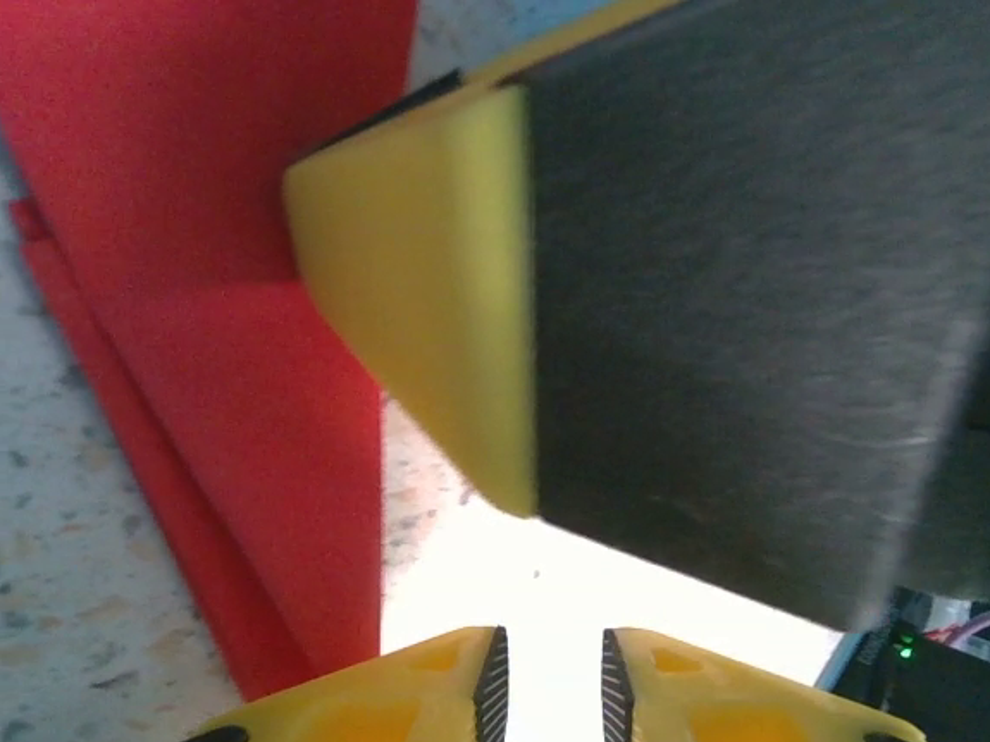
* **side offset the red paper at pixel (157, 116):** left by 0.038 m
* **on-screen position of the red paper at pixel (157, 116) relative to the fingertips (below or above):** above
